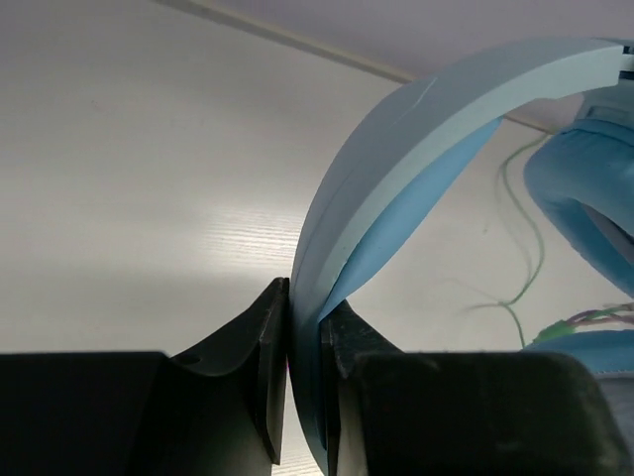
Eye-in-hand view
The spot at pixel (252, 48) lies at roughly 451 mm from the camera.
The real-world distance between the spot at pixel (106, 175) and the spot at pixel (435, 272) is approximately 403 mm.
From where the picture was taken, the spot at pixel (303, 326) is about 105 mm away.
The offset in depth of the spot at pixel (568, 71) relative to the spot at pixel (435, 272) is -434 mm.
